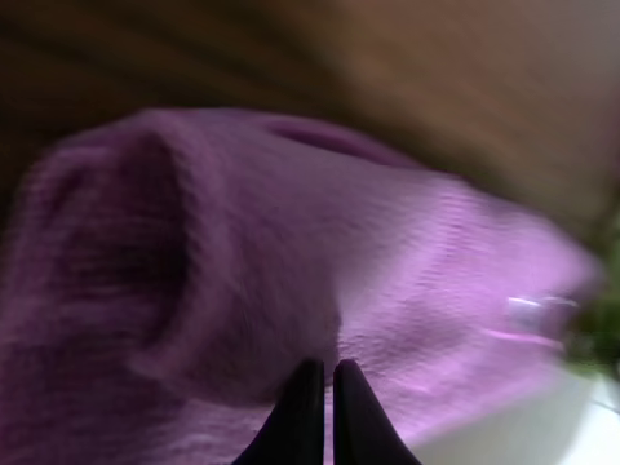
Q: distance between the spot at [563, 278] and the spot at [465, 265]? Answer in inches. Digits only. 4
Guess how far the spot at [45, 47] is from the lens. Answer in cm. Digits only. 7
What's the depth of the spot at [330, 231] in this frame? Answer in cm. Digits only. 10
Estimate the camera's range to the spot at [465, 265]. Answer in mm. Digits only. 151
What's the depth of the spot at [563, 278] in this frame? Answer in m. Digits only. 0.22
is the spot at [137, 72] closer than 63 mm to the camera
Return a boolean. False
